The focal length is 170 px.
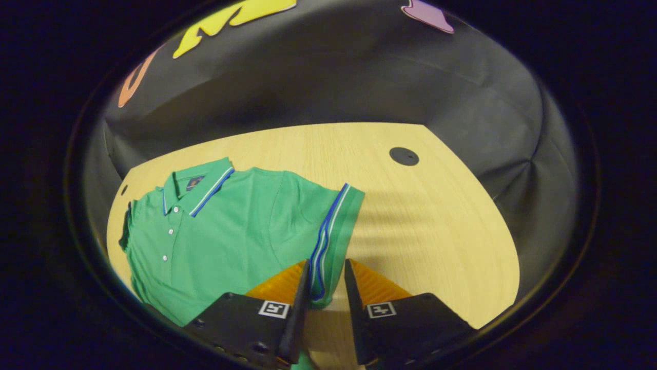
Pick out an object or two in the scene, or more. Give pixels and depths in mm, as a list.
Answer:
- green polo shirt [231, 231]: 154 mm
- desk [421, 216]: 176 mm

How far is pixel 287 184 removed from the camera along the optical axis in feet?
0.690

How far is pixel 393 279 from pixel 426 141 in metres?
0.314

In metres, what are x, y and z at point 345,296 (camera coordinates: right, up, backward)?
(0.014, -0.110, -0.119)

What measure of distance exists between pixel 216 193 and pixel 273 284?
0.578 feet

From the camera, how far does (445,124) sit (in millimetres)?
324

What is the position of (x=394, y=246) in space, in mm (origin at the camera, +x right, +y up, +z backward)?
(67, -68, -152)

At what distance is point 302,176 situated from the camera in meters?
0.224

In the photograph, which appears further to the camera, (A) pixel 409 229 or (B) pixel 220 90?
(B) pixel 220 90

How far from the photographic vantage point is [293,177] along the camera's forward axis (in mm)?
221

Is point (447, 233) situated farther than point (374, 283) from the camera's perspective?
Yes

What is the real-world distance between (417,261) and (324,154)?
213 mm

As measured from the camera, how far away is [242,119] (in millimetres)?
320

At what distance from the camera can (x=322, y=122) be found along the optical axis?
35.4 centimetres

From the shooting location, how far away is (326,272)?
0.135 m

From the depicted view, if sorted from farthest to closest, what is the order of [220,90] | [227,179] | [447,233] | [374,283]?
[220,90] → [227,179] → [447,233] → [374,283]

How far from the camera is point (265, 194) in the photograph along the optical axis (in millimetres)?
194

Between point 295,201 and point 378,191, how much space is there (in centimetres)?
10.5
